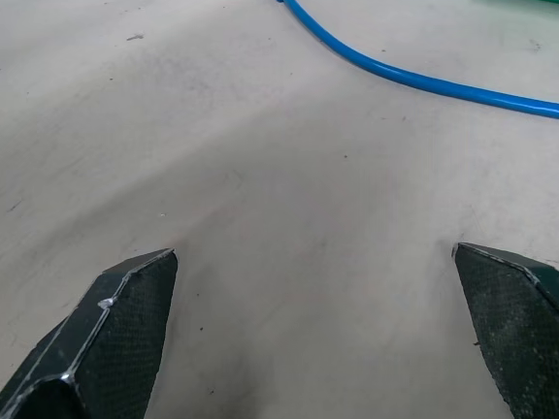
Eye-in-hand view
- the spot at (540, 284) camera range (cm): 6.9
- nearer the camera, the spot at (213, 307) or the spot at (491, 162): spot at (213, 307)
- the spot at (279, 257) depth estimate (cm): 10.9
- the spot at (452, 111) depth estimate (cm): 14.4
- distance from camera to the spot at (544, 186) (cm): 11.9
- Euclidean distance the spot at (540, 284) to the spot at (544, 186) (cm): 6.5
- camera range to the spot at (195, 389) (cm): 8.8
